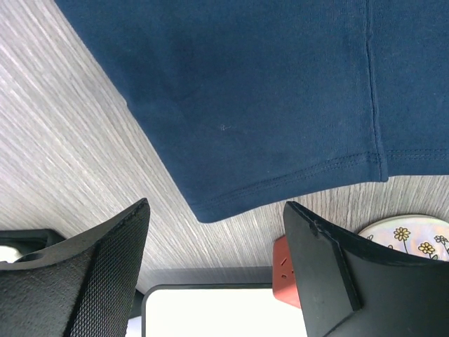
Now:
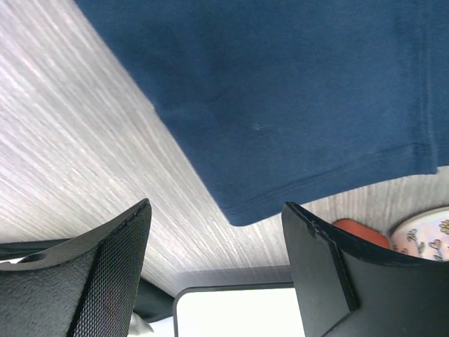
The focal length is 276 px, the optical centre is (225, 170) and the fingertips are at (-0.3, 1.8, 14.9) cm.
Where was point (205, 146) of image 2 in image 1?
[174, 142]
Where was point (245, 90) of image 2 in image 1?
[212, 92]
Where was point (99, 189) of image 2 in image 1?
[73, 180]
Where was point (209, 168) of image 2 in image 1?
[177, 164]
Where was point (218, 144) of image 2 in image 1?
[186, 141]
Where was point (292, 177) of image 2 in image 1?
[257, 178]
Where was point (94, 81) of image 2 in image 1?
[70, 72]
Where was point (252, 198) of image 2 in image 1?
[219, 196]
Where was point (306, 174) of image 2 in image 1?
[270, 175]
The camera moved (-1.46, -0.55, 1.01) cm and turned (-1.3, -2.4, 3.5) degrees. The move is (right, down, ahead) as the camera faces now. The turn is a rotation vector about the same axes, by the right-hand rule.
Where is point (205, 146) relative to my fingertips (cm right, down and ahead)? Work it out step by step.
Same point in image 1: (174, 142)
Lens distortion: small
Corrected for the turn = (174, 142) rotated by (1.3, 2.4, -3.5) degrees = (184, 139)
Disparity in x = 184 - 205 = -21 px
Pixels from centre = 184 - 225 = -41 px
Depth = (focal length × move right - pixels from centre × move ahead) / disparity = (276 × (-1.46) - (-41) × 1.01) / (-21) = (-402.96 - (-41.41)) / (-21) = -361.55 / (-21) = 17.2 cm
Right of the camera = (x - centre x) × depth / focal length = (205 - 225) × 17.2 / 276 = -1.2 cm
Down from the camera = (y - centre y) × depth / focal length = (146 - 170) × 17.2 / 276 = -1.5 cm
Offset = (right, down, depth) - fingertips = (-1.2, -1.5, 17.2) - (-0.3, 1.8, 14.9) = (-0.9, -3.3, 2.3) cm
Between the fingers? no
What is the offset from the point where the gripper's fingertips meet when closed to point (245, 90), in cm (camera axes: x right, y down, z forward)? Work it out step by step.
Same point in image 1: (212, 92)
Lens distortion: small
Corrected for the turn = (212, 92) rotated by (1.3, 2.4, -3.5) degrees = (219, 86)
Disparity in x = 219 - 245 = -26 px
Pixels from centre = 219 - 225 = -6 px
Depth = (focal length × move right - pixels from centre × move ahead) / disparity = (276 × (-1.46) - (-6) × 1.01) / (-26) = (-402.96 - (-6.06)) / (-26) = -396.9 / (-26) = 15.3 cm
Right of the camera = (x - centre x) × depth / focal length = (245 - 225) × 15.3 / 276 = 1.1 cm
Down from the camera = (y - centre y) × depth / focal length = (90 - 170) × 15.3 / 276 = -4.4 cm
Offset = (right, down, depth) - fingertips = (1.1, -4.4, 15.3) - (-0.3, 1.8, 14.9) = (1.4, -6.2, 0.4) cm
Between the fingers? no
